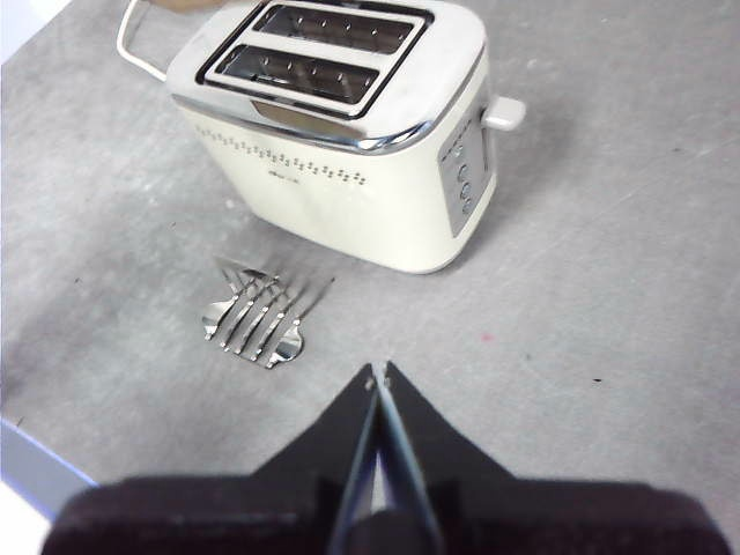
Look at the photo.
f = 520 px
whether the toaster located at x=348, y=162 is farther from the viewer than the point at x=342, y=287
Nope.
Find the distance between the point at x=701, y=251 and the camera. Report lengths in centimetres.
Around 43.4 centimetres.
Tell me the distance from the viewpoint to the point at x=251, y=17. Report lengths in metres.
Around 0.437 metres.
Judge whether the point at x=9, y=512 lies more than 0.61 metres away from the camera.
Nope.
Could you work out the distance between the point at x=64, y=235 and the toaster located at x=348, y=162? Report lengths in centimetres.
Around 44.6 centimetres.
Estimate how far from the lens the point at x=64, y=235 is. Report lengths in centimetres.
Around 62.3 centimetres.
